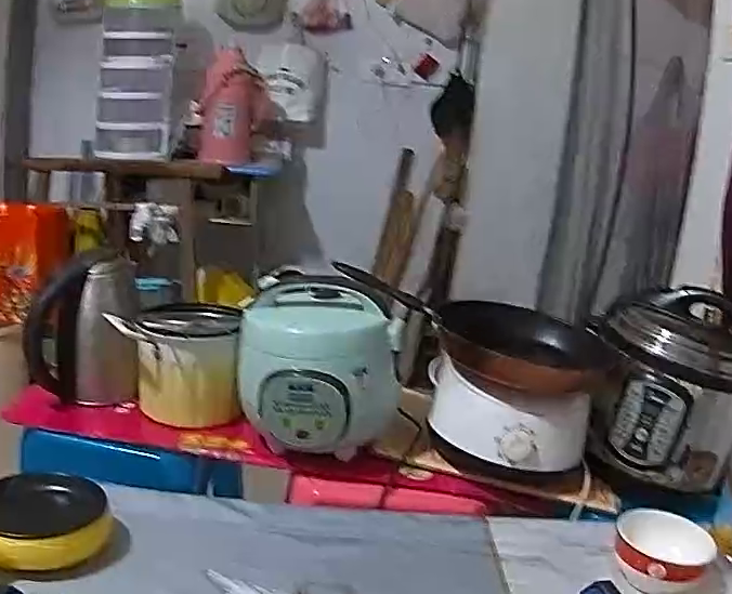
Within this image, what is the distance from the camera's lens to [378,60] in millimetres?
2266

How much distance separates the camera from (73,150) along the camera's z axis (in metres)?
2.312

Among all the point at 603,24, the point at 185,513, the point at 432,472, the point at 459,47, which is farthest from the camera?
the point at 459,47

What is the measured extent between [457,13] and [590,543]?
6.411 ft

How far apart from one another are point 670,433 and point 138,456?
0.725 meters

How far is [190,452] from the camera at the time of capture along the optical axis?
2.778 ft

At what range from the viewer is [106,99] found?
1.912 m

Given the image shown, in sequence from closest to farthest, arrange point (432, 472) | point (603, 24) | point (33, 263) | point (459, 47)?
point (432, 472), point (33, 263), point (603, 24), point (459, 47)

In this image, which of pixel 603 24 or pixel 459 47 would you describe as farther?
pixel 459 47

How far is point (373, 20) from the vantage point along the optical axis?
2223mm

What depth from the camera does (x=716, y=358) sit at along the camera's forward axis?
0.833 meters

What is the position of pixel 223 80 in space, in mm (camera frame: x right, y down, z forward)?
(-414, -666, 1917)

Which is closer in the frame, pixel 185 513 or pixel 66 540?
pixel 66 540

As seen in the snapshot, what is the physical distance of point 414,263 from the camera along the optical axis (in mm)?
2375

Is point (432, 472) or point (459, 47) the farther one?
point (459, 47)

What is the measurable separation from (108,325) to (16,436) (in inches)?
39.32

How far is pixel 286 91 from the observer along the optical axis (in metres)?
2.185

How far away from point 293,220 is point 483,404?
66.42 inches

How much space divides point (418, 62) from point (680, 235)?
1.296 metres

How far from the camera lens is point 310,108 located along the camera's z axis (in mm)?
2231

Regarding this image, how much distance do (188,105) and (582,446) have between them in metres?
1.737

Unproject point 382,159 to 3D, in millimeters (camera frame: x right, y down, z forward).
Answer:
(64, -495, 2364)

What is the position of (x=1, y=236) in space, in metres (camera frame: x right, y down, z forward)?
(-1.027, -0.206, 1.699)
